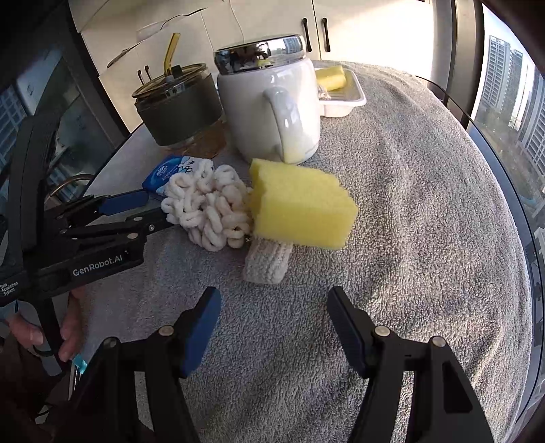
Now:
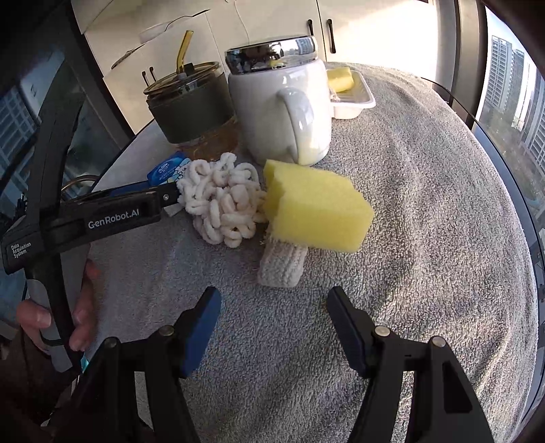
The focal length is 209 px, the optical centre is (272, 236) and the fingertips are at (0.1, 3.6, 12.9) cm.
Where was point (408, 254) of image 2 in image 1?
[395, 251]
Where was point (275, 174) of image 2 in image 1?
[260, 173]
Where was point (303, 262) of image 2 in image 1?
[287, 260]
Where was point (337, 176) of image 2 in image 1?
[324, 174]
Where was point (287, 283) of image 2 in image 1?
[271, 279]
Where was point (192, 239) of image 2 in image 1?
[182, 237]
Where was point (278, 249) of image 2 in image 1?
[262, 246]
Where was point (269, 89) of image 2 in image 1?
[257, 88]
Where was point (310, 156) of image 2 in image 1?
[296, 154]
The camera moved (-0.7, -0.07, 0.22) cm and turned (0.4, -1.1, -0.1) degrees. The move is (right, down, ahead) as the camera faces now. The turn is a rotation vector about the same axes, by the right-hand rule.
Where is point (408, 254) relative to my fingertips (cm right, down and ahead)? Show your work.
In image 1: (395, 251)
Lens distortion: too large to triangulate
Depth ~ 12.3 cm
Right of the camera ~ 9.5 cm
Down from the camera ~ 1.2 cm
From the fingertips = (right, down, depth) - fingertips = (9.5, 1.2, 12.3) - (0.1, 3.6, 12.9) = (9.4, -2.4, -0.6) cm
Between the fingers? no
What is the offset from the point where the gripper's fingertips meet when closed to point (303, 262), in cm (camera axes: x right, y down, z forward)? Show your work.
In image 1: (287, 260)
Lens distortion: small
Without the rotation = (287, 260) rotated by (-0.4, 1.1, 0.1) degrees = (291, 262)
Shift in x = 291 - 303 = -12 px
Pixels from centre = 291 - 272 = 19 px
Depth = (focal length * move right - pixels from centre * move ahead) / shift = (209 * (-0.7) - 19 * 0.22) / (-12) = (-146.3 - 4.18) / (-12) = -150.48 / (-12) = 12.5 cm
Right of the camera = (x - centre x) * depth / focal length = (303 - 272) * 12.5 / 209 = 1.9 cm
Down from the camera = (y - centre y) * depth / focal length = (262 - 236) * 12.5 / 209 = 1.6 cm
From the fingertips = (right, down, depth) - fingertips = (1.9, 1.6, 12.5) - (0.1, 3.6, 12.9) = (1.8, -2.0, -0.4) cm
Between the fingers? no
